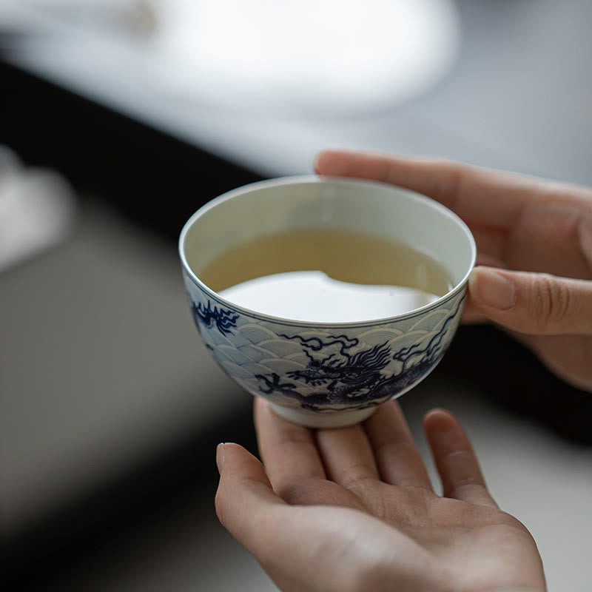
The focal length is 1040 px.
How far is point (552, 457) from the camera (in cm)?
39.0
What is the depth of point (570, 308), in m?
0.295
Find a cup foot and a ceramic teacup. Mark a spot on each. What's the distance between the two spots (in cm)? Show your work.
Cup foot: pixel (323, 416), depth: about 29.2 cm
Ceramic teacup: pixel (317, 343), depth: about 25.3 cm
Offset in the image plane: about 2.2 cm
Depth offset = 29.2 - 25.3 = 3.9 cm
Distance = sqrt(offset in the image plane^2 + depth offset^2) = sqrt(2.2^2 + 3.9^2) = 4.5 cm
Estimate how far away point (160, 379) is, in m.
0.415
